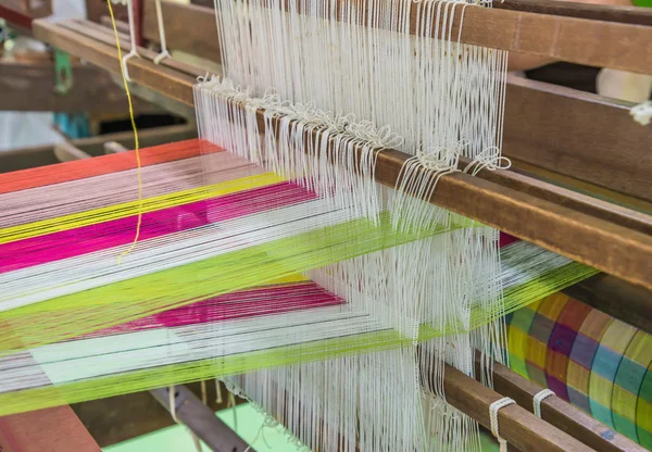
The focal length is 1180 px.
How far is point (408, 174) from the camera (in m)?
1.185
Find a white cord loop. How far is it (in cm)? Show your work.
Pixel: (488, 161)
Opposite edges: (464, 168), (509, 159)
Apparent size = sqrt((509 - 464)^2 + (168 - 159)^2) = 46 px
Actual size: about 4.5 cm
Depth = focal length * actual size / apparent size = 1180 * 4.5 / 46 = 115.4 cm
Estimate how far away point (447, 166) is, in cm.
116.6
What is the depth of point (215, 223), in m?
1.320
